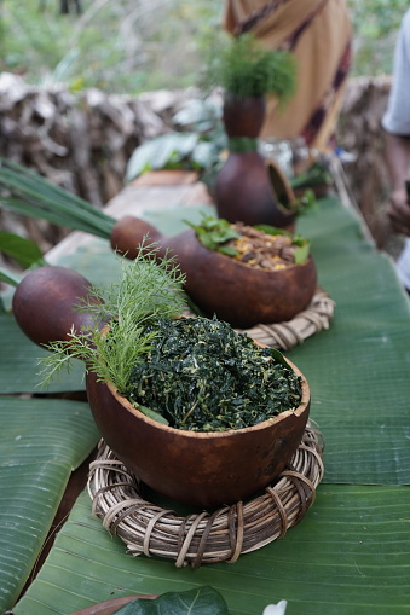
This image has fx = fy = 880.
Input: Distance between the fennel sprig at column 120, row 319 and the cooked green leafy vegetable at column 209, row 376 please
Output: 3.8 inches
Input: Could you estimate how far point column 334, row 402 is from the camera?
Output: 38.3 inches
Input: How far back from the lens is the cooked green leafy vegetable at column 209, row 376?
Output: 29.9 inches
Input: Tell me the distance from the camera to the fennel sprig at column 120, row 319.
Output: 31.0 inches
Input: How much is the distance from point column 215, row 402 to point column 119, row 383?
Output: 3.5 inches
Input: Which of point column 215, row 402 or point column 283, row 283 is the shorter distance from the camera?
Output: point column 215, row 402
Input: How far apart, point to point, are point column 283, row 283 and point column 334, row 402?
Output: 7.1 inches
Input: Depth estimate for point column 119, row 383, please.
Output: 30.5 inches
